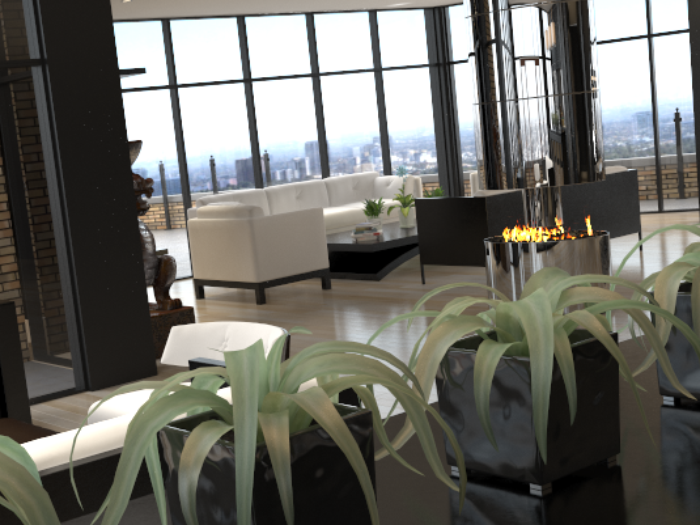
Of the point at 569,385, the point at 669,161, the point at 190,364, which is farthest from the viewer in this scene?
the point at 669,161

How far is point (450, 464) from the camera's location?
135 cm

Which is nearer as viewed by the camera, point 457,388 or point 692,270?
point 457,388

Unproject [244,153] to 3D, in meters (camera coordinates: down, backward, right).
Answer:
(-1.20, -12.79, -1.18)

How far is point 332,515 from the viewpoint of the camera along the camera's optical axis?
1052 millimetres

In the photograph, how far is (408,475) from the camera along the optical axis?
1.35m

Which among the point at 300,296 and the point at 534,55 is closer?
the point at 534,55

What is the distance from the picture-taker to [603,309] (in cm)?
129

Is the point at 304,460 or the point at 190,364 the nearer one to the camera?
the point at 304,460

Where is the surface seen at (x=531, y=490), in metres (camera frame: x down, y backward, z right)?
(0.25, -1.26, 0.20)

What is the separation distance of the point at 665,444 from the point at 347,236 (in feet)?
33.0

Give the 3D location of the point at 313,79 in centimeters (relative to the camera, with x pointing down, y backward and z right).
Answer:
(-211, -1341, -43)

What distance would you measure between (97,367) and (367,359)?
20.3ft

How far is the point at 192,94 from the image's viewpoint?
12319 millimetres

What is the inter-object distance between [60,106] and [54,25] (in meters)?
0.48

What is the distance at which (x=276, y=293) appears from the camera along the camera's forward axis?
10444 millimetres

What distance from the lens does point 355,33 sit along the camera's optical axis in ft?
45.4

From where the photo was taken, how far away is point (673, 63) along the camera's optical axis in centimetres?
1357

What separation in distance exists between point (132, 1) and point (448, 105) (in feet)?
17.8

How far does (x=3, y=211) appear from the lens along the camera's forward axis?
6.72 metres

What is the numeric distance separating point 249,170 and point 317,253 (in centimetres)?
285

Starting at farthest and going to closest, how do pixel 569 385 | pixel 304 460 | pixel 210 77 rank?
pixel 210 77, pixel 569 385, pixel 304 460

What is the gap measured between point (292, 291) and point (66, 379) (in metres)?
3.73
